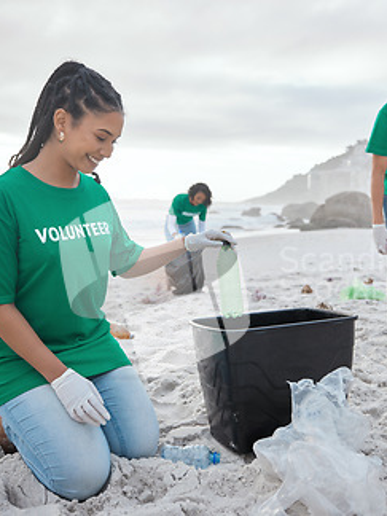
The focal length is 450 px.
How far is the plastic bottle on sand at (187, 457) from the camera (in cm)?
169.4
